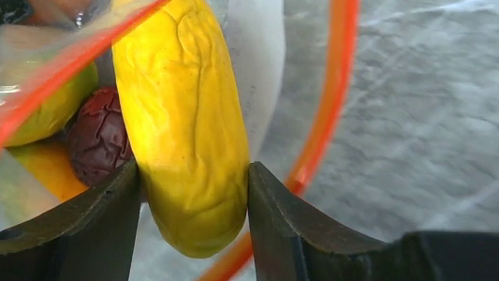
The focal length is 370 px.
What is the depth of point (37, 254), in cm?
6.1
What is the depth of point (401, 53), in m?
0.192
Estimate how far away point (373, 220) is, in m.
0.200
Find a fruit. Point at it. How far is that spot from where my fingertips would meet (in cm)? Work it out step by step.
Where the fingertips would meet: at (193, 170), depth ≈ 14.9 cm
Fruit: at (175, 77), depth ≈ 13.3 cm
Forward = object depth - fingertip depth = 13.3 - 14.9 = -1.6 cm
Right of the fingertips ≈ -0.6 cm
Down from the fingertips ≈ -3.5 cm
Total distance = √(forward² + right² + down²) = √((-1.6)² + (-0.6)² + (-3.5)²) = 3.9 cm
